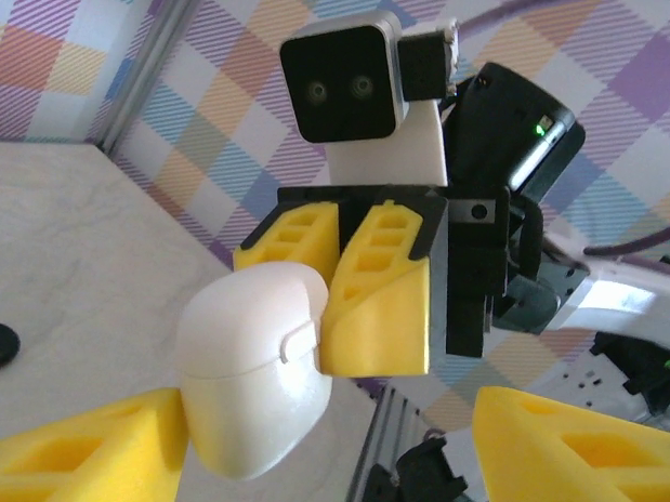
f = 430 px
whats closer to the camera the spot at pixel [616, 42] or the closed white charging case located at [252, 368]
=> The closed white charging case located at [252, 368]
Which sits further from the lens, the spot at pixel [134, 335] or the spot at pixel [9, 299]?
=> The spot at pixel [134, 335]
how far apart the spot at pixel [267, 84] and the closed white charging case located at [252, 368]
Answer in m. No need to be exact.
=> About 0.76 meters
Tell me the distance from the viewpoint to the spot at pixel [267, 84]. Answer in m. No need to be exact.
=> About 0.76 meters
depth of the spot at pixel [284, 135]
Answer in m. No need to be exact.
=> About 0.77 meters
Okay, the spot at pixel [213, 428] versus the spot at pixel [605, 285]: which one's closer to the camera?
=> The spot at pixel [213, 428]
